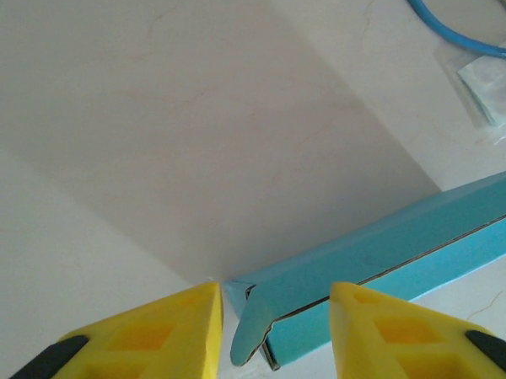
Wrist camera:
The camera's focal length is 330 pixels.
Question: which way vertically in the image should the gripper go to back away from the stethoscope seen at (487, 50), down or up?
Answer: down

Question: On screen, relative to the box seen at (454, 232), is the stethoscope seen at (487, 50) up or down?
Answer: up

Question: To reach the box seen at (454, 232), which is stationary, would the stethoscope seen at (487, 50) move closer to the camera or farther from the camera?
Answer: closer

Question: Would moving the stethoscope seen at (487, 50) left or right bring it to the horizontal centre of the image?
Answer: left

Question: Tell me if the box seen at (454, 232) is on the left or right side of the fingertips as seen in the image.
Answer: right

